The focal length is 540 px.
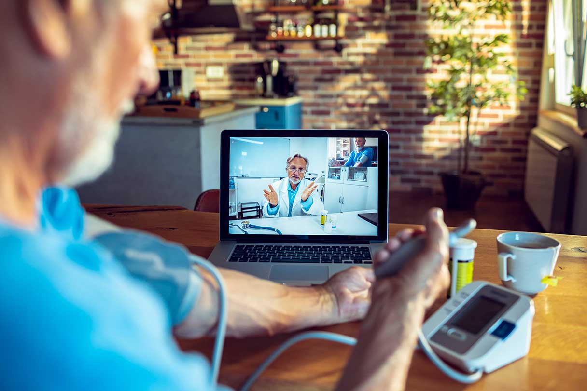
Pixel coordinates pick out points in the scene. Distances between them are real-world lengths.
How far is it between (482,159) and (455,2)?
5.03ft

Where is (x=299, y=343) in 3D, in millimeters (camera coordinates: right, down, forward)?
(9, 227, 831)

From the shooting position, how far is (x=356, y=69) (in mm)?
5121

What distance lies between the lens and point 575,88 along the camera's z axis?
3010 mm

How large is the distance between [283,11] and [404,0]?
3.73ft

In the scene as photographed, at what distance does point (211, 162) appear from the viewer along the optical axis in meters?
3.53

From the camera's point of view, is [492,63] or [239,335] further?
[492,63]

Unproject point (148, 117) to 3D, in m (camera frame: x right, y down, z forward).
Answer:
(-0.92, -0.49, 3.41)

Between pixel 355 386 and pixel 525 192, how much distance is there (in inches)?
181

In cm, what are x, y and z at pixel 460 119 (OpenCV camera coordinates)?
(148, -67, 479)

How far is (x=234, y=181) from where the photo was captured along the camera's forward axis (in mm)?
1290

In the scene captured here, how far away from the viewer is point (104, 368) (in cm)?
35

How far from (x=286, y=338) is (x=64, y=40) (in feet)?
2.00

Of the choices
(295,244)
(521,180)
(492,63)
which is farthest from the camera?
(521,180)

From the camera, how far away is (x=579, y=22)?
3.38m

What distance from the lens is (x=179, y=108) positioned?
3.38 meters

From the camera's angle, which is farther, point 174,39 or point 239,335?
point 174,39

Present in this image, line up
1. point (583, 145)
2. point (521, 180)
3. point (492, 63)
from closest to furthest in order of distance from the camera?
point (583, 145)
point (492, 63)
point (521, 180)

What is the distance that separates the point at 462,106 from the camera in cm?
434

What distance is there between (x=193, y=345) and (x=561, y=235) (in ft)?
3.26

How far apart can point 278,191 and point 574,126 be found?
117 inches

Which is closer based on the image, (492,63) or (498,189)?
(492,63)

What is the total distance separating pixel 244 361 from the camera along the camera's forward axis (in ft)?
2.57
